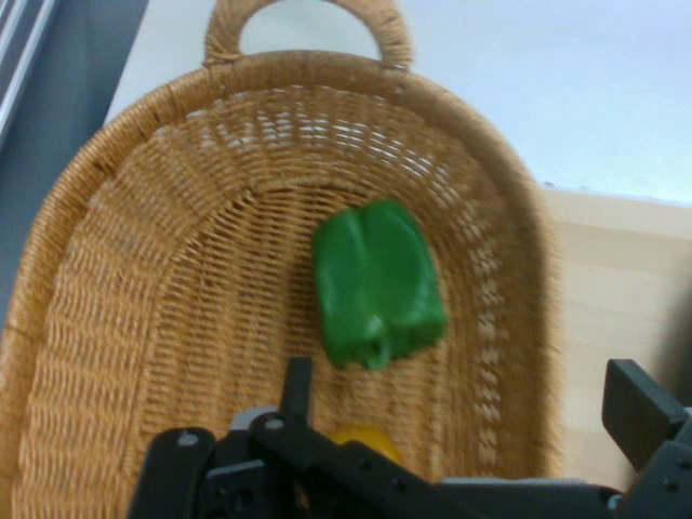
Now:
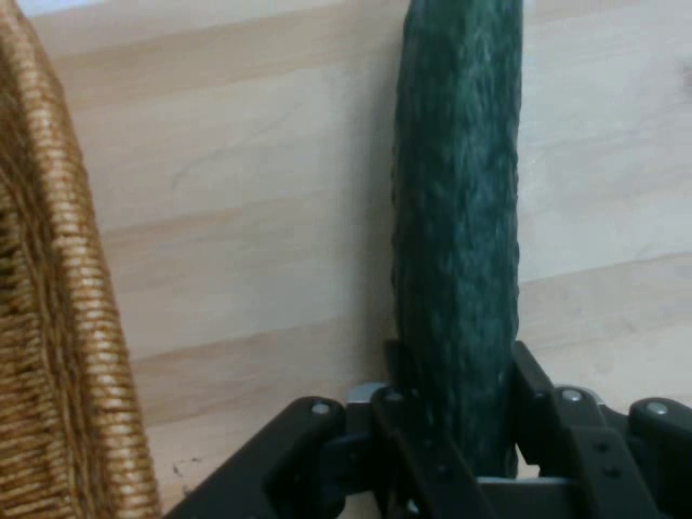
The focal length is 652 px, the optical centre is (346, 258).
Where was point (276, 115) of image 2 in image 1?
[631, 292]
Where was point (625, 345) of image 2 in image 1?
out of view
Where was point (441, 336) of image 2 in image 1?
out of view
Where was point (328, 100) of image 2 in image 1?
[670, 294]
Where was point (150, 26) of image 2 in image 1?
[563, 210]
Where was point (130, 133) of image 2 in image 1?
hidden
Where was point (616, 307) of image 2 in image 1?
out of view
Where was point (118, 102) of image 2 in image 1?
hidden
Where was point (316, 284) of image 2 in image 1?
hidden
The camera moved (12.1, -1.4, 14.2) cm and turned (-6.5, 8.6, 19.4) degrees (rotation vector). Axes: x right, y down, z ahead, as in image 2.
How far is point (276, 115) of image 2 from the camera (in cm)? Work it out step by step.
In image 1: (631, 292)
Lens distortion: small
Without the rotation = (631, 292) rotated by (6.5, -8.6, -19.4) degrees = (508, 143)
Disparity in x = 508 - 276 = 232 px
Pixels from centre = 508 - 346 = 162 px
Depth = (focal length × move right - pixels from centre × move ahead) / disparity = (652 × 12.1 - 162 × 14.2) / 232 = (7889.2 - 2300.4) / 232 = 5588.8 / 232 = 24.1 cm
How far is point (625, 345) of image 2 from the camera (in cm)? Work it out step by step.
In image 1: out of view, so can't triangulate
Estimated depth ≈ 23.1 cm
